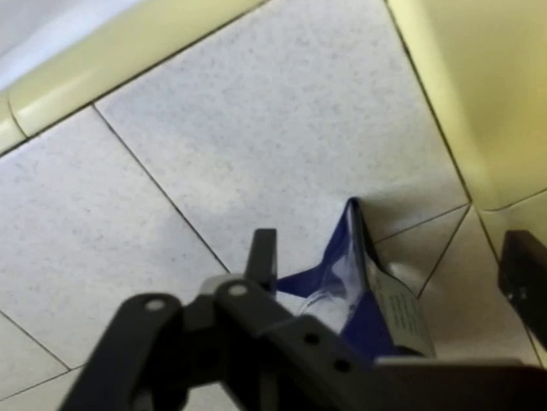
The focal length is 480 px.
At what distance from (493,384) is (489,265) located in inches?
5.12

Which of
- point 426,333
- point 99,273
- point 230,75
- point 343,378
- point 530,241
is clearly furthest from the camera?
point 99,273

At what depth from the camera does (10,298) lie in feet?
0.752

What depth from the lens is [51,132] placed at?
0.184 metres

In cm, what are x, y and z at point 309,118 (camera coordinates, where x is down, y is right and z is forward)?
(-3.2, 1.3, 17.5)

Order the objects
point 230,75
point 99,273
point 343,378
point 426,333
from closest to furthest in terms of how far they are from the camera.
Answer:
point 343,378 → point 230,75 → point 426,333 → point 99,273

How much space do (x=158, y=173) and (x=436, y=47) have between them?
0.111 m

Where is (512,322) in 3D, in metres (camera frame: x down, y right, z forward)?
(0.055, 0.113, 0.224)

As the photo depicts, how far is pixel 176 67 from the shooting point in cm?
16.8

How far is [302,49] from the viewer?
0.533 feet

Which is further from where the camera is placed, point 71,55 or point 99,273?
point 99,273

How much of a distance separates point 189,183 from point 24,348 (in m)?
0.131

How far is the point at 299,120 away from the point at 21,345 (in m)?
0.180

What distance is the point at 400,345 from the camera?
0.171 meters

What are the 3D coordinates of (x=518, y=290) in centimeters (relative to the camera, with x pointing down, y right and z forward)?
(2.6, 7.5, 14.6)

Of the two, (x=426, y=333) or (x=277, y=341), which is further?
(x=426, y=333)

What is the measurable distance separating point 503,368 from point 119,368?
0.074 meters

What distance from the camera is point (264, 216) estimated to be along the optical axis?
0.654 feet

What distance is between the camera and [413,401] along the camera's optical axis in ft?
0.245

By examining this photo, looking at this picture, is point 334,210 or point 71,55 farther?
point 334,210

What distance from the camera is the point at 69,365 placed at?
0.826 ft

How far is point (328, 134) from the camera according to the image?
17.8cm

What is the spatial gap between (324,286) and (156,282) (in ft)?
0.250
